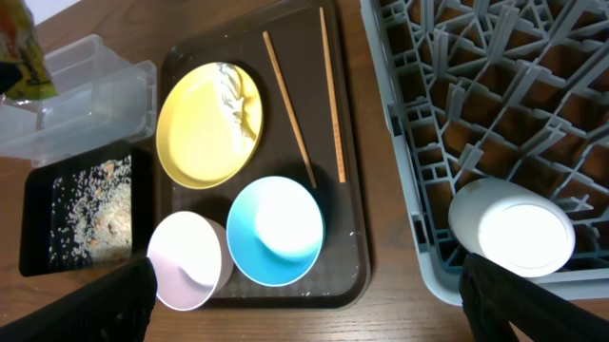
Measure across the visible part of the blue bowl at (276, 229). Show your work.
True size ≈ 11.5 cm
Opposite edges: (238, 267), (310, 195)
Size in the image = √((310 - 238)² + (267 - 195)²) = 102 px
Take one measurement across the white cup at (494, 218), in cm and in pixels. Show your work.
True size ≈ 10.1 cm
Opposite edges: (453, 198), (570, 255)
Size in the image = √((570 - 453)² + (255 - 198)²) = 130 px
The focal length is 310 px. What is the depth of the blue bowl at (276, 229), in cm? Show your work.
Distance from the camera = focal length × true size / size in the image = 310 × 11.5 / 102 = 35.0 cm
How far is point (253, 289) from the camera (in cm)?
38.5
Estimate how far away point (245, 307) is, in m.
0.38
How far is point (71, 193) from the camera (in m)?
0.56
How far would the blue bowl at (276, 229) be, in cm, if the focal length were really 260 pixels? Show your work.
Distance from the camera = focal length × true size / size in the image = 260 × 11.5 / 102 = 29.3 cm
